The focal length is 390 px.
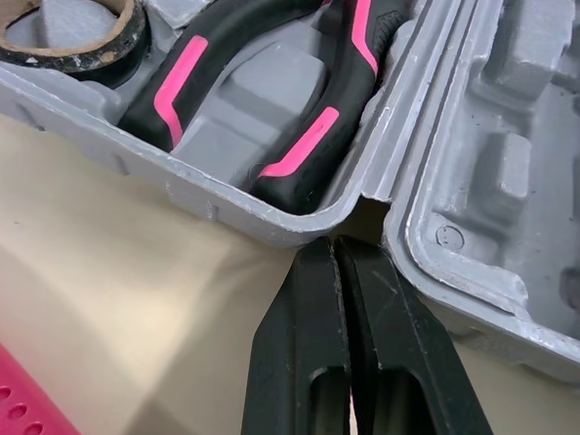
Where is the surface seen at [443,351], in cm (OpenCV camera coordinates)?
(2.4, 2.1, 5.9)

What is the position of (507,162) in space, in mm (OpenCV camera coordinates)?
(60, -15, 103)

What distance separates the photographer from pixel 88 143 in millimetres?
87

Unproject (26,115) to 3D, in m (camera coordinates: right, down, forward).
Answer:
(-0.062, -0.024, 0.090)

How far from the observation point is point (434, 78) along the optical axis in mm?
105

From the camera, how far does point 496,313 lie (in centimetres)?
7.5

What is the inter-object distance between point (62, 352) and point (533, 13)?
7.18 inches

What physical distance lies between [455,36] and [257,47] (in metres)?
0.062

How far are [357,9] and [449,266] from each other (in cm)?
8.2

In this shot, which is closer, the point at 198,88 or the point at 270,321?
the point at 270,321

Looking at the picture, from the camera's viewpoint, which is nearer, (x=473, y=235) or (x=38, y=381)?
(x=38, y=381)

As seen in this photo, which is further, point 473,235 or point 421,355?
point 473,235

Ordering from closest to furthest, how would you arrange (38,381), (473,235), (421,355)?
(421,355)
(38,381)
(473,235)

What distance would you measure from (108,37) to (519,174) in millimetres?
115

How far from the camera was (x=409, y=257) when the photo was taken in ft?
0.254

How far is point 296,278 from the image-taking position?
7.4 centimetres

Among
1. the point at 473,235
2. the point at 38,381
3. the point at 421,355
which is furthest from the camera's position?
the point at 473,235

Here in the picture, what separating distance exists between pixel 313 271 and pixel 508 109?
95 millimetres

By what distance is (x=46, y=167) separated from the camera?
10.0 centimetres

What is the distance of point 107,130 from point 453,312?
8.0 cm

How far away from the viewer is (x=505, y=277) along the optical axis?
0.257 ft

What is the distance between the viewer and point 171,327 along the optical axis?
3.45 inches

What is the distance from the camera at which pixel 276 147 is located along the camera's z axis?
0.333 feet
